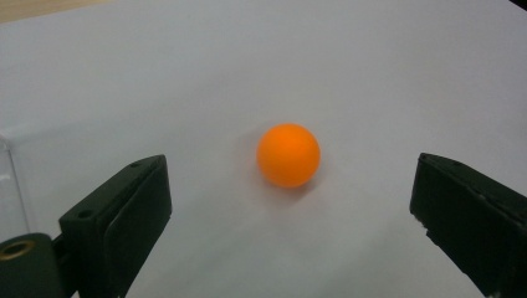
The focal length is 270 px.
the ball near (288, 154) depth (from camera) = 16 cm.
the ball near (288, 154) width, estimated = 4 cm.
